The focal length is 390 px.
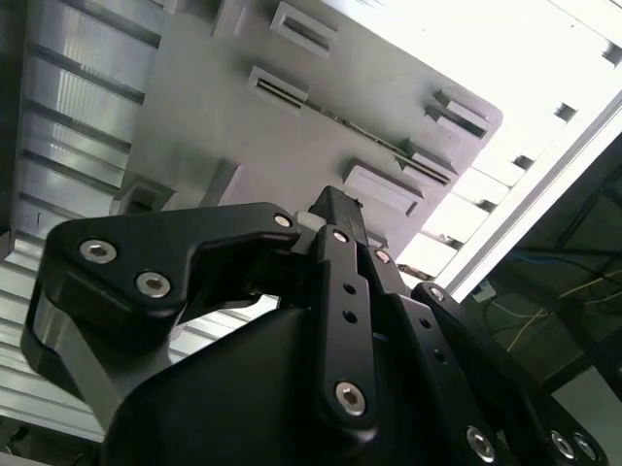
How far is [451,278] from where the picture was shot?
330mm

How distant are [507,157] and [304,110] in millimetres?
149

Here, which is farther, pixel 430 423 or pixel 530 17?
pixel 530 17

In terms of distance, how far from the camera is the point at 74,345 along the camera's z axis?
0.235 ft

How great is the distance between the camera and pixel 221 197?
0.26m

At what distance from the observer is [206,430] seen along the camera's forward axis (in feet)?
0.19

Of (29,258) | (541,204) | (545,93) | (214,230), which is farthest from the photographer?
(29,258)

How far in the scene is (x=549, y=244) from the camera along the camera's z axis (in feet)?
3.98

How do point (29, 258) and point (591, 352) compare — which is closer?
point (29, 258)

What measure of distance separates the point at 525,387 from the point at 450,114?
7.35 inches

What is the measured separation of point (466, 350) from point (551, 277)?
1.46m

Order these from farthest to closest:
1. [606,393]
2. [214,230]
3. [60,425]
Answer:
[606,393] > [60,425] > [214,230]

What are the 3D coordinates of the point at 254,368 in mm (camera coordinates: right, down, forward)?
(-10, 26, 71)

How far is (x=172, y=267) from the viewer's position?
79mm

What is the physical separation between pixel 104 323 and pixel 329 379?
4.2 cm

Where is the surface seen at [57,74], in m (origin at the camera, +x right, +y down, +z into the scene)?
(-0.166, -0.103, 0.252)

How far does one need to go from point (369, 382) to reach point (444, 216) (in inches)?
9.84

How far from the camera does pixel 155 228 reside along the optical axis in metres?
0.09

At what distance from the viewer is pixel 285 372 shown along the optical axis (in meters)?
0.07

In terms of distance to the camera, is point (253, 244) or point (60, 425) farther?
point (60, 425)

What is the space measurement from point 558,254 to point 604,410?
747 mm

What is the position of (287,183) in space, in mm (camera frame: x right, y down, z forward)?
(-16, -34, 280)

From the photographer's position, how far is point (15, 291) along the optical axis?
1.164ft
